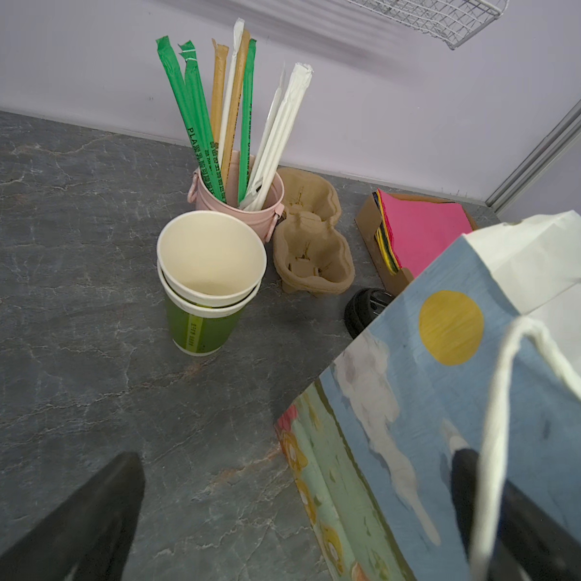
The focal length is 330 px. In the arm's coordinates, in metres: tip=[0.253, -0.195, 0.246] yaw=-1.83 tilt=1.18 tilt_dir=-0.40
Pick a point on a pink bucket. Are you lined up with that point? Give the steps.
Pink bucket: at (263, 221)
Where the gripper would land if it went straight down: (190, 539)
Gap right in the picture ~ 0.017 m
Gap up in the picture ~ 0.251 m
Picture right, in the arm's axes = (cos(yaw), sin(yaw)) = (cos(-1.83), sin(-1.83)) = (-0.256, -0.967)
Picture up, in the arm's axes = (-sin(yaw), cos(yaw)) = (0.967, -0.256)
Move = gap right * picture right + gap up * picture up = 0.017 * (-0.256, -0.967) + 0.251 * (0.967, -0.256) = (0.238, -0.081) m
Target = tip + move = (0.253, -0.195) + (0.238, -0.081) = (0.491, -0.276) m
Distance to move = sqrt(0.238**2 + (-0.081)**2) = 0.251 m
Lined up (within 0.02 m)? 0.251 >= 0.02, so no
